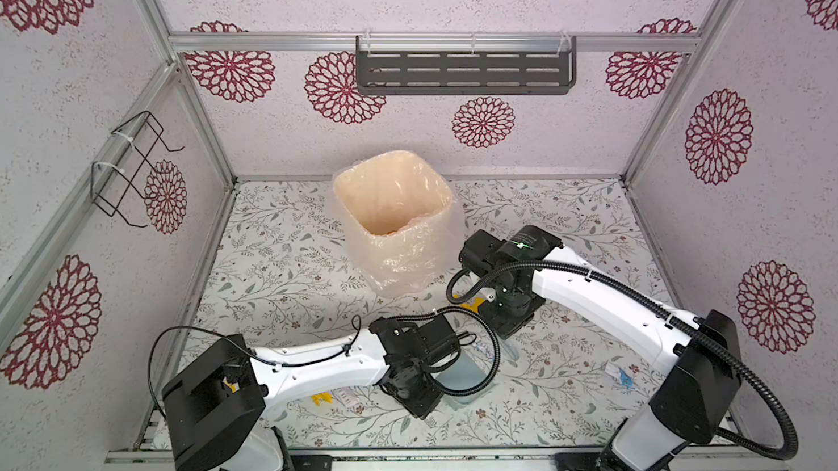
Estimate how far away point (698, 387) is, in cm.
41.9
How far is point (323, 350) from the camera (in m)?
0.52
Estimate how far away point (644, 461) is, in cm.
61.3
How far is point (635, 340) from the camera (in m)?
0.48
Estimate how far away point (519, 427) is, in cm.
81.7
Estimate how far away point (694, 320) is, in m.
0.46
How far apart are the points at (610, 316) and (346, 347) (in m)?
0.32
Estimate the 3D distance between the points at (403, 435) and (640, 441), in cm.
41.3
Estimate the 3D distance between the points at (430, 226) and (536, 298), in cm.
22.7
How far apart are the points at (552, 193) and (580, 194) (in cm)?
7.9
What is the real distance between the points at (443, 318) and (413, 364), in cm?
10.0
